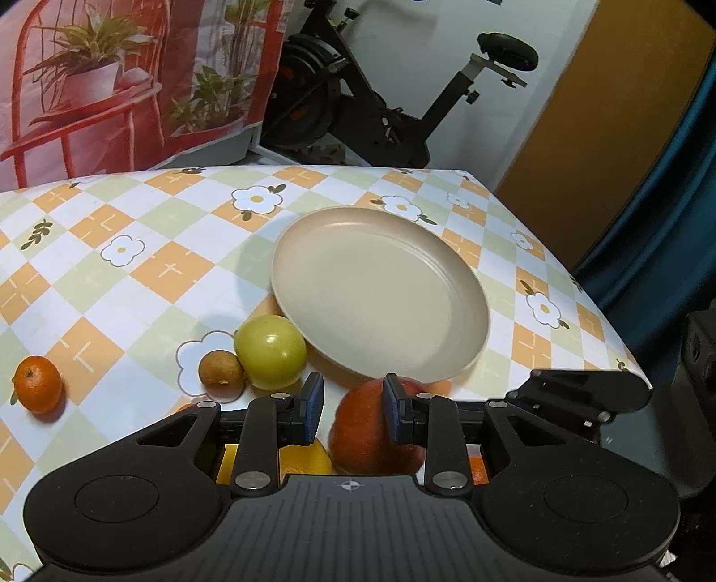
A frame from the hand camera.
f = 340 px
Quick one: is the beige plate under 13 centimetres wide?
[a] Yes
[b] No
[b] No
How wide does the hand have to open to take the green apple near (269, 346)?
[a] 4.0 centimetres
[b] 2.2 centimetres
[a] 4.0 centimetres
At what distance from the camera does the red apple near (361, 447) appear?
[a] 6.2 centimetres
[b] 9.6 centimetres
[c] 14.8 centimetres
[c] 14.8 centimetres
How far is the yellow fruit near (312, 459) from the beige plate near (369, 285)?
[a] 25.9 centimetres
[b] 17.7 centimetres
[c] 12.0 centimetres
[b] 17.7 centimetres
Which one is deeper in the image, the green apple near (269, 346) or the beige plate?
[a] the green apple
[b] the beige plate
[b] the beige plate
